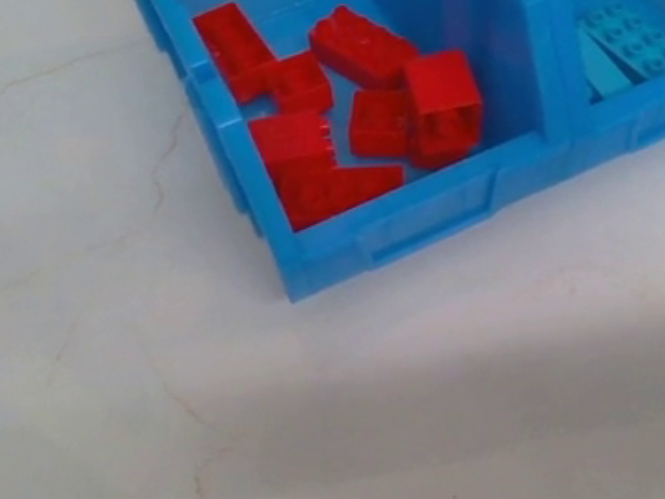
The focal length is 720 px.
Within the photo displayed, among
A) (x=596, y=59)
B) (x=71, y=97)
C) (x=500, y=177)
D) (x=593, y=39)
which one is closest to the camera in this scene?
(x=500, y=177)

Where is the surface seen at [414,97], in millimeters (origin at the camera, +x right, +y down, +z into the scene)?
(41, -75, 361)

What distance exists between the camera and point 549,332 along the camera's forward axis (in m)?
0.34

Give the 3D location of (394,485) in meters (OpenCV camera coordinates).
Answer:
(0.028, 0.106, 0.313)

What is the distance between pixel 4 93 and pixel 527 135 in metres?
0.34

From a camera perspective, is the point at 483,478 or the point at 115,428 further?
the point at 115,428

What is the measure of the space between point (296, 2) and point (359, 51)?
82mm

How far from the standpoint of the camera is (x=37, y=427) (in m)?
0.35

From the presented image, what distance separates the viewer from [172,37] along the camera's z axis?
0.33m

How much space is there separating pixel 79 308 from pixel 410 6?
0.25 m

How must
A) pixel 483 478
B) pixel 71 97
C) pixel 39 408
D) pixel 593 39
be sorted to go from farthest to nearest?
1. pixel 71 97
2. pixel 593 39
3. pixel 39 408
4. pixel 483 478

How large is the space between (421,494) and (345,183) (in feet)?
0.53

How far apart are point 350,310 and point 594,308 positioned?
12.3 centimetres

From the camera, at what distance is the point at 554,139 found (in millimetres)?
336

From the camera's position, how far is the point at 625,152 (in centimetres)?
37.3

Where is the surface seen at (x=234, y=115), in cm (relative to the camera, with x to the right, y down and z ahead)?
(-3.8, -5.2, 29.6)

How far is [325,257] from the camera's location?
326mm

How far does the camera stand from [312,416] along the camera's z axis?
337mm

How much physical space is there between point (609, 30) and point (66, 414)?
364mm

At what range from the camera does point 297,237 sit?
326 mm

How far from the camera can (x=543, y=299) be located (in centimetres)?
35.4
